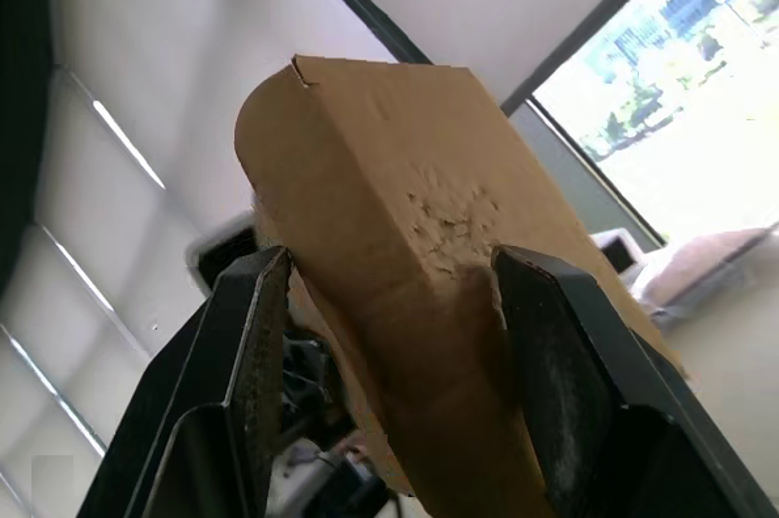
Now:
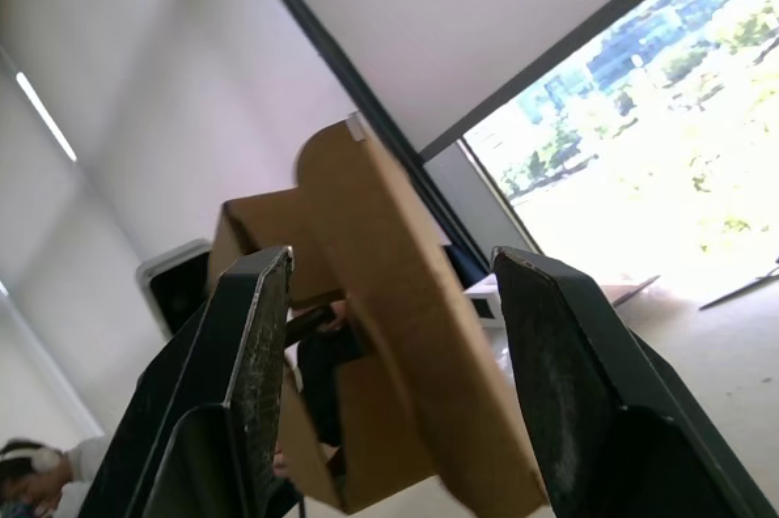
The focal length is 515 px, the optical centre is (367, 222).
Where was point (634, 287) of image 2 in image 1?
[761, 229]
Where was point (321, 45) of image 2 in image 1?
[372, 22]
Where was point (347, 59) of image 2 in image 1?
[400, 32]
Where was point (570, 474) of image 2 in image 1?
on the gripper
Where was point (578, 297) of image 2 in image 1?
on the gripper
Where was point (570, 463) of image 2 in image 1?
on the gripper
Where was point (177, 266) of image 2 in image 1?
[226, 240]
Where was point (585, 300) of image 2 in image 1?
on the gripper
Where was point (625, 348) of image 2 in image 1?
on the gripper
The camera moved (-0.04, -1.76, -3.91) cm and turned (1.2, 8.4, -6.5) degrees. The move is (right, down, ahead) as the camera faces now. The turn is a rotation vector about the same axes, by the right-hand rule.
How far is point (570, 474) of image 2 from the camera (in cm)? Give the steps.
Match in image 1: it moves with the camera, so can't triangulate
Depth ≈ 7.1 cm
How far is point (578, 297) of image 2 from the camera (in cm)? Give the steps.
Match in image 1: it moves with the camera, so can't triangulate
Depth ≈ 7.3 cm
